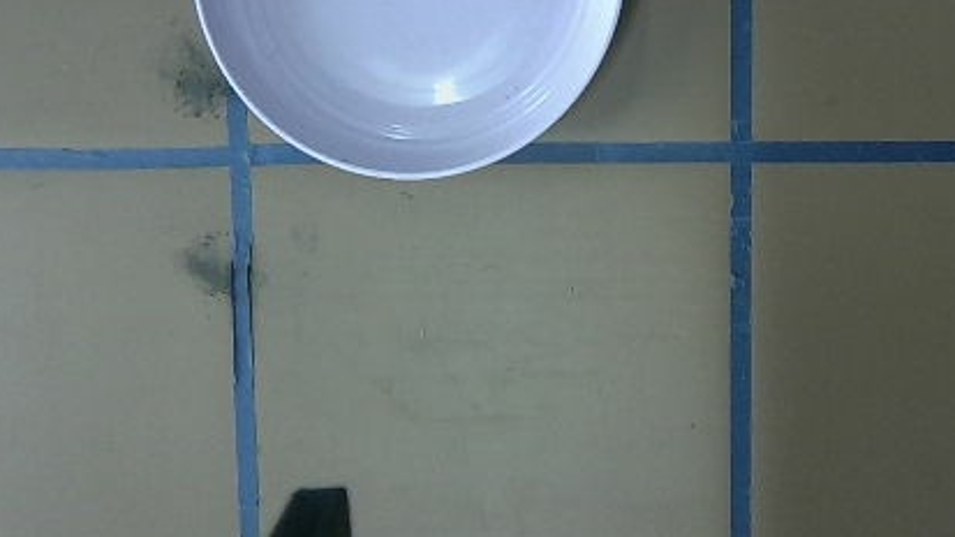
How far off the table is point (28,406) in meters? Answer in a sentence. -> Its height is 0.000 meters.
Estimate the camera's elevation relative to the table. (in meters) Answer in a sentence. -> It's 0.500 meters up.
